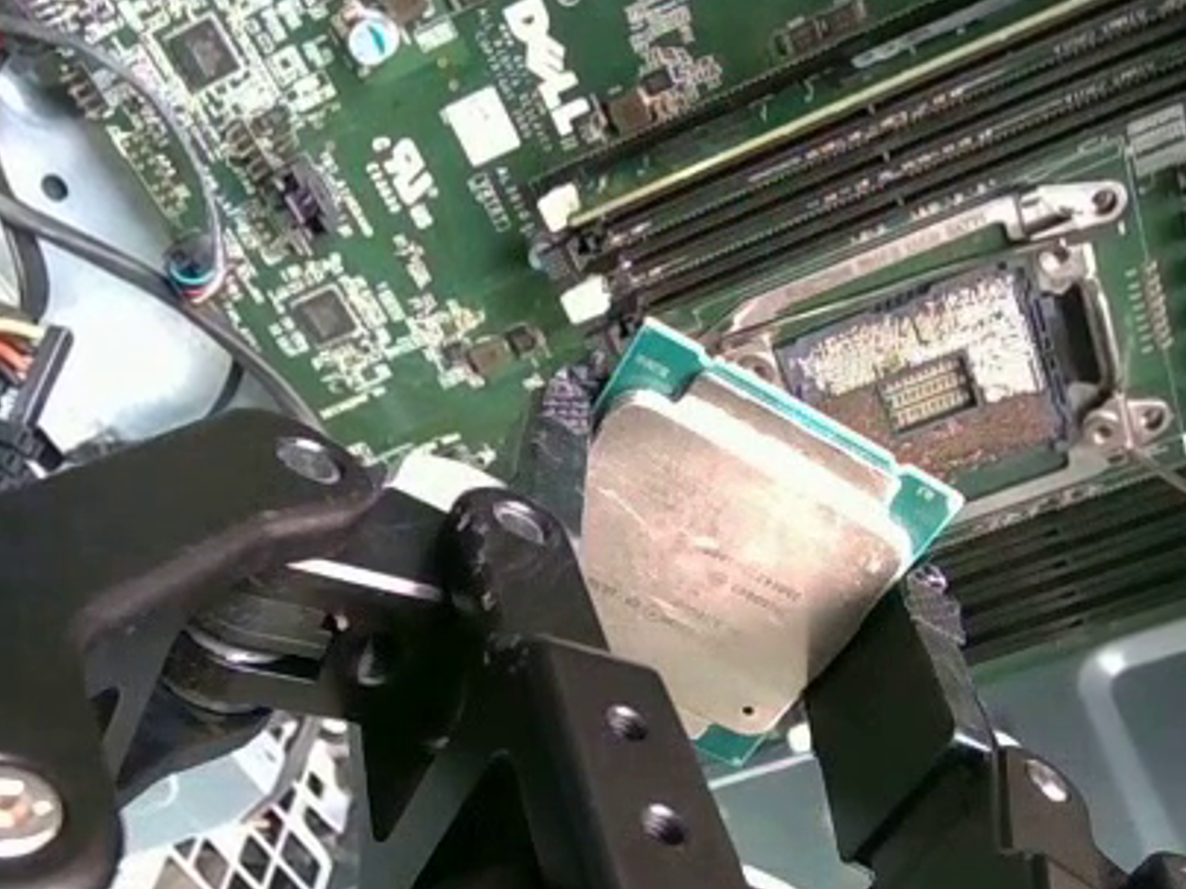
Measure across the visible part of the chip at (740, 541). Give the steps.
Real span ≈ 4.5 cm
Edge pixels: (593, 411), (850, 638)
Apparent span = √((850 - 593)² + (638 - 411)²) = 343 px
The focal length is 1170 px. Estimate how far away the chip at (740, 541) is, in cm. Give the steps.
Depth = focal length · real span / apparent span = 1170 · 4.5 / 343 = 15.3 cm
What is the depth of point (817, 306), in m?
0.261
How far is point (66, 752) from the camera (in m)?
0.068
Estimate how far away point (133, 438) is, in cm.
29.4
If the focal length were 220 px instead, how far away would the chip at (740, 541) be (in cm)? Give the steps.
Depth = focal length · real span / apparent span = 220 · 4.5 / 343 = 2.9 cm
